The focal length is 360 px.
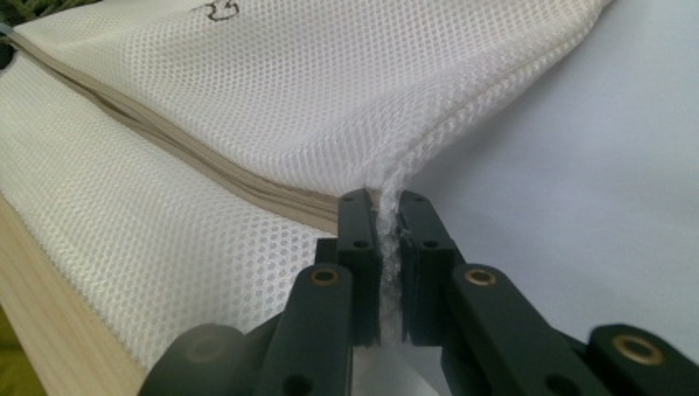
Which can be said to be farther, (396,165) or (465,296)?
(396,165)

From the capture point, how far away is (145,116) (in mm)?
202

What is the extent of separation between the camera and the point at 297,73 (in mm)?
198

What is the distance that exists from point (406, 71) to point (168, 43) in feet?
0.476

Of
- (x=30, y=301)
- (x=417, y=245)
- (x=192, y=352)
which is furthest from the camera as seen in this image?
(x=30, y=301)

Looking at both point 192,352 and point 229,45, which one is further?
point 229,45

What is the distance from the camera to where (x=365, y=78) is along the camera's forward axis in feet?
0.626

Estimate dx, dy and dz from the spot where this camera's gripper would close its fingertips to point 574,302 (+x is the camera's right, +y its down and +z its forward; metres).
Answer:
(0.071, 0.031, 0.014)

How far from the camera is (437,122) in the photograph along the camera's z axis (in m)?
0.134

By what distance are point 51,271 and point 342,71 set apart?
0.625 feet

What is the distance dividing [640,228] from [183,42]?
9.70 inches

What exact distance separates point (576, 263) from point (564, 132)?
6.2 cm

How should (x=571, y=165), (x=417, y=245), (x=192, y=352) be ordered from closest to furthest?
1. (x=192, y=352)
2. (x=417, y=245)
3. (x=571, y=165)

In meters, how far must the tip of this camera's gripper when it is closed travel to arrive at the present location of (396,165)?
0.021

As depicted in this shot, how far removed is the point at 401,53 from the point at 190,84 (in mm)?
120

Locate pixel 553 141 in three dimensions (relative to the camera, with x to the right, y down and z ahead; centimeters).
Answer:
(9.2, -2.5, 16.0)

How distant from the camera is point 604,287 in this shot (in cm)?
12.5

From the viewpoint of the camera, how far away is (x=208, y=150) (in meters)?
0.182

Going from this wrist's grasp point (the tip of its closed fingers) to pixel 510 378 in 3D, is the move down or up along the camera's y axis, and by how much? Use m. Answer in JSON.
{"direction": "down", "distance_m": 0.018}

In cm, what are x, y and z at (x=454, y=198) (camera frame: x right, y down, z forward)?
(4.7, 0.1, 16.0)

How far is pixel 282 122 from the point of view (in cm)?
18.4

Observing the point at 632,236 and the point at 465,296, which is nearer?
the point at 465,296

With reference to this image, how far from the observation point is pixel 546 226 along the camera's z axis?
142mm

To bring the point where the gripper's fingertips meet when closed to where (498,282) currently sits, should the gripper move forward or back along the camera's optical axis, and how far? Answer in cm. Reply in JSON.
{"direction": "back", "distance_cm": 4.6}

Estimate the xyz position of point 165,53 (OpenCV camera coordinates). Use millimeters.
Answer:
(-110, -87, 214)

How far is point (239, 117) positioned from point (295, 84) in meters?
0.035

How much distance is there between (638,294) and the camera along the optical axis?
121mm
